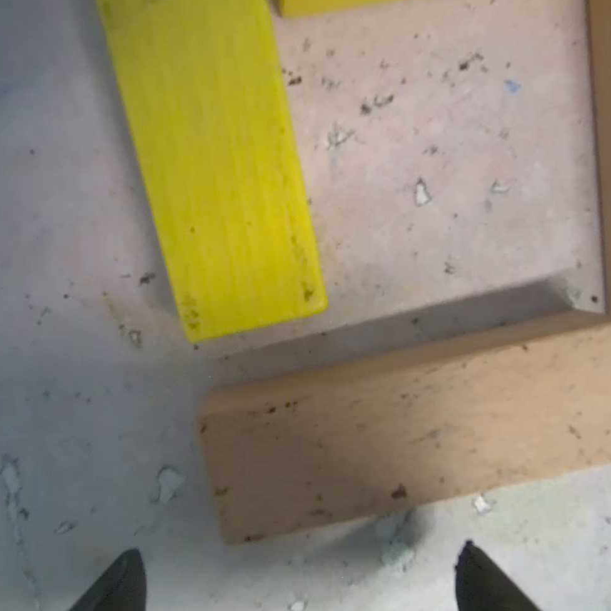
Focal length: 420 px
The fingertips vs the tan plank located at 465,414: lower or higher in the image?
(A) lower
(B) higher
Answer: (A)
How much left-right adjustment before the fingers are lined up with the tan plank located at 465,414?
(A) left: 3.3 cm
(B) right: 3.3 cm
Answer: (B)
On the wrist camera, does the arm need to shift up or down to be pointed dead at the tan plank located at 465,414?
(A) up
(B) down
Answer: (A)
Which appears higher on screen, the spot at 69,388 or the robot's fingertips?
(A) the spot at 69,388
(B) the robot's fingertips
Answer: (A)
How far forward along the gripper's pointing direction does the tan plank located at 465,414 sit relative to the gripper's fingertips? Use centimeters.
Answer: 0.6 cm.
